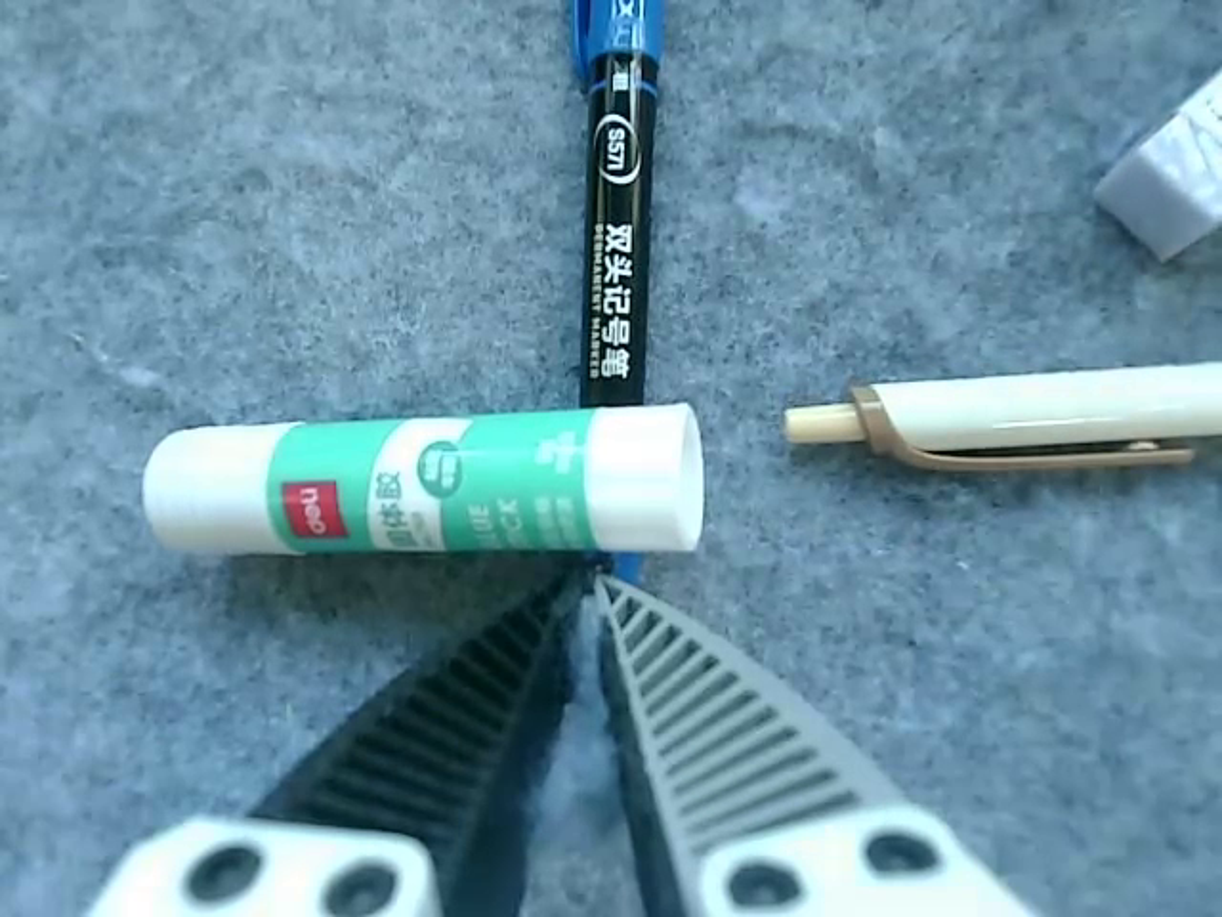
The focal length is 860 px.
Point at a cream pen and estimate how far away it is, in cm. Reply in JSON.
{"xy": [1032, 415], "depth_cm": 12.6}
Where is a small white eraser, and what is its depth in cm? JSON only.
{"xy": [1169, 182], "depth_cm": 12.7}
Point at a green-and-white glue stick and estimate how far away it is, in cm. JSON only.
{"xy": [422, 486], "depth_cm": 11.8}
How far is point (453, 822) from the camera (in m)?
0.083
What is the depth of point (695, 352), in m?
0.140
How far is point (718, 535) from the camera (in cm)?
13.7
